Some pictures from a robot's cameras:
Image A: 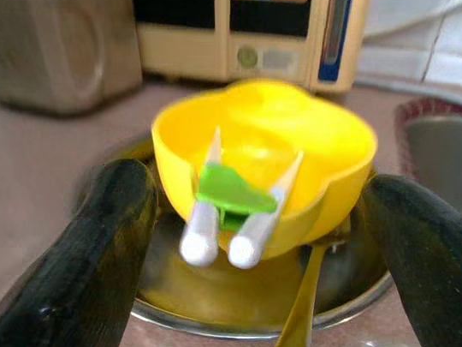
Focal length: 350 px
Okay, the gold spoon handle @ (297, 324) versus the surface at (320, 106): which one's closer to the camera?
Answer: The gold spoon handle @ (297, 324).
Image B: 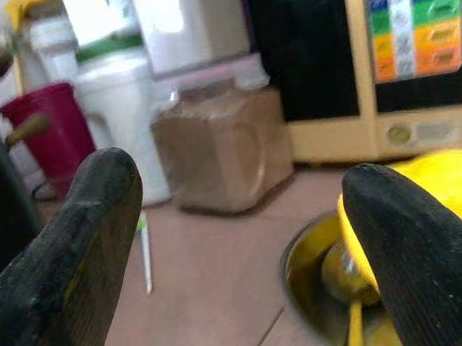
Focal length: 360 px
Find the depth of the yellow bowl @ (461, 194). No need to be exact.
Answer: 20 cm.
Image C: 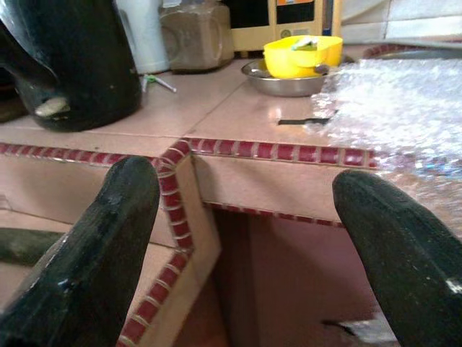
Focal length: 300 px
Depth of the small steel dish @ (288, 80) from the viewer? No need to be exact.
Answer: 37 cm.
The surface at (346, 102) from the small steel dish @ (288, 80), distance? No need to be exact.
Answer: 9 cm.
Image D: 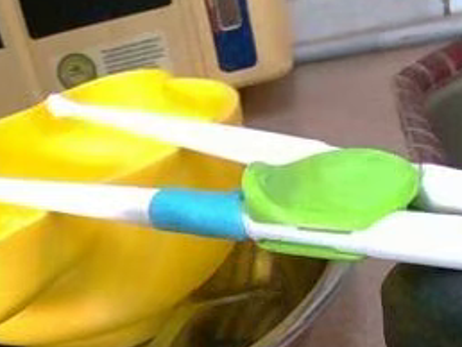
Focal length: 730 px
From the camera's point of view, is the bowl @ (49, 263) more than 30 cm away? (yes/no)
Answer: No.
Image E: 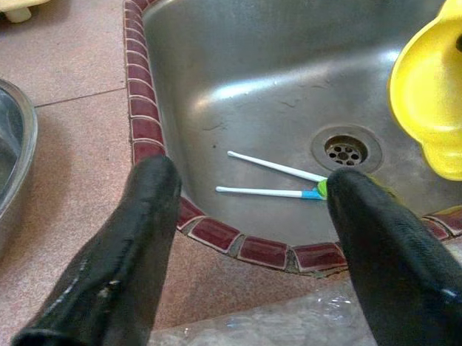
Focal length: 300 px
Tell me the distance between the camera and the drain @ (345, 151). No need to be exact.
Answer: 36 cm.
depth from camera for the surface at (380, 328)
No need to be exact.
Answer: 7 cm.
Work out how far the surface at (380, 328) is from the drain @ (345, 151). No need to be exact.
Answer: 31 cm.
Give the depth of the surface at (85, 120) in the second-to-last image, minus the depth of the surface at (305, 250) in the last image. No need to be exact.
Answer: 13 cm.
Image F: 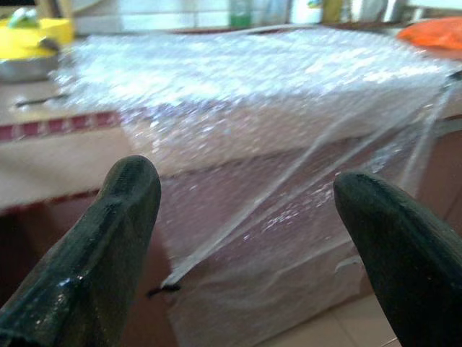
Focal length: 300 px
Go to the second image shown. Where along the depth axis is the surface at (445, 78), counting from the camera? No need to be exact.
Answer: 30 cm.
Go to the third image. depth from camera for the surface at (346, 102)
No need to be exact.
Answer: 30 cm.
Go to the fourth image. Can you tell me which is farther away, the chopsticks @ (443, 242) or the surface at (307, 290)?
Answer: The surface at (307, 290).
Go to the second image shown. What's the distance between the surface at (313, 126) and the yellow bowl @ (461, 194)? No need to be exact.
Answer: 20 cm.
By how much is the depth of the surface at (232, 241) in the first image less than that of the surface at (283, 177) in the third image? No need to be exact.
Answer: 20 cm.
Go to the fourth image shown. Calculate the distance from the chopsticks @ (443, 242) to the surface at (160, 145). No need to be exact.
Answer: 9 cm.
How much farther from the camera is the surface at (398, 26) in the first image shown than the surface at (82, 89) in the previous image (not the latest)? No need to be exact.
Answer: 22 cm.
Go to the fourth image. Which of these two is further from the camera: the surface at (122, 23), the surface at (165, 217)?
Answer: The surface at (122, 23).
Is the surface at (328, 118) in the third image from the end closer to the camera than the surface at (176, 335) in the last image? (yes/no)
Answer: Yes.
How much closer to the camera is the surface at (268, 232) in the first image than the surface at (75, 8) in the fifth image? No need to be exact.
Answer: 19 cm.
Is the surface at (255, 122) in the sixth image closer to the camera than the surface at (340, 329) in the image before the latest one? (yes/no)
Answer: No.
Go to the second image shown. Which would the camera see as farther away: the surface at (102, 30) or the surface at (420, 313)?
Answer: The surface at (102, 30).
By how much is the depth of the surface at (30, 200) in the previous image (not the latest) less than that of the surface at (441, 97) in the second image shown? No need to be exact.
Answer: 16 cm.
